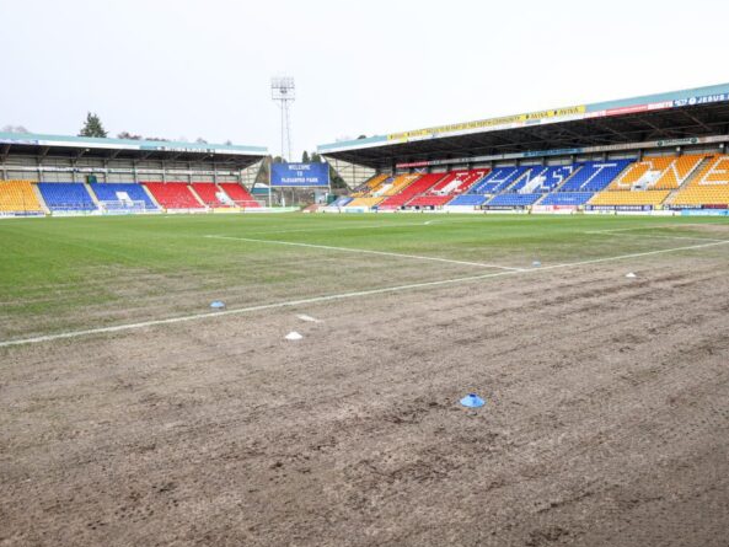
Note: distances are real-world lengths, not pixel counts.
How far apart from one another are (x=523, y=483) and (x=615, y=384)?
1.52 metres

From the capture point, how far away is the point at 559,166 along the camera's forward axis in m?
47.6

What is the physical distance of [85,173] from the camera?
58.7 m

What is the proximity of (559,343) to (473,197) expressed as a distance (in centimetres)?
4696

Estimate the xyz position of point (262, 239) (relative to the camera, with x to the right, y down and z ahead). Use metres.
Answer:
(-3.37, -1.19, 17.34)

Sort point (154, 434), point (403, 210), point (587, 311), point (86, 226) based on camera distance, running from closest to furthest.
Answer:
point (154, 434) → point (587, 311) → point (86, 226) → point (403, 210)

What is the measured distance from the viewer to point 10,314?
6282 mm

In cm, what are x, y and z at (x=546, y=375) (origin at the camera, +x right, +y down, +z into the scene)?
(134, 74, 354)

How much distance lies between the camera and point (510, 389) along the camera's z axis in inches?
131

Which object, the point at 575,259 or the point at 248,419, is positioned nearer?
the point at 248,419

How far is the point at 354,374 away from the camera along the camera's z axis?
378 centimetres

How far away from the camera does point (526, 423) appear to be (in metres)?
2.81

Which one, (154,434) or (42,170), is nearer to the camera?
(154,434)

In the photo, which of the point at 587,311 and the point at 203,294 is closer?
the point at 587,311

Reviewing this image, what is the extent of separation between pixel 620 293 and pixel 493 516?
539cm

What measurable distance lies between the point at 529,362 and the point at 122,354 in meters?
3.43

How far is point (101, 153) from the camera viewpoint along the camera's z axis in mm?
58581

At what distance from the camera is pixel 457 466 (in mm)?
2393

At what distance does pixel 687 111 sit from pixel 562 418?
3841 centimetres

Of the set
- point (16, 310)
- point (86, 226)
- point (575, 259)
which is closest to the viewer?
point (16, 310)

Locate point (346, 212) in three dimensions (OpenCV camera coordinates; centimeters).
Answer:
(-175, -668, 5426)

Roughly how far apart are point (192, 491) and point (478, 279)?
6.28 metres

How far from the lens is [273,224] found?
1090 inches
